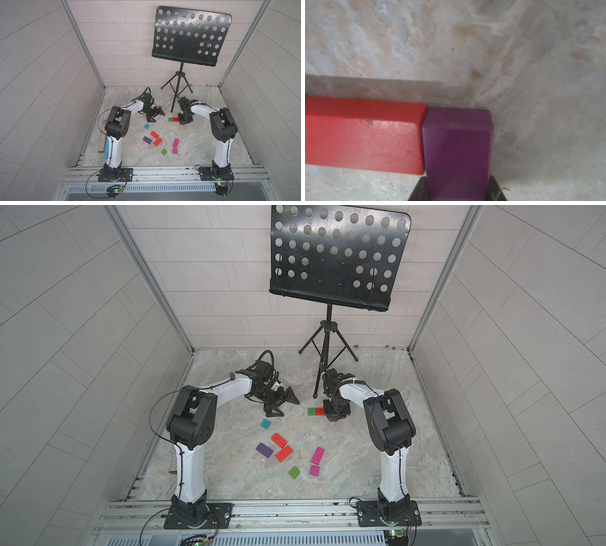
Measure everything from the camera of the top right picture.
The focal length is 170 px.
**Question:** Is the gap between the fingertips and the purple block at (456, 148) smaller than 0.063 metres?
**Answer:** yes

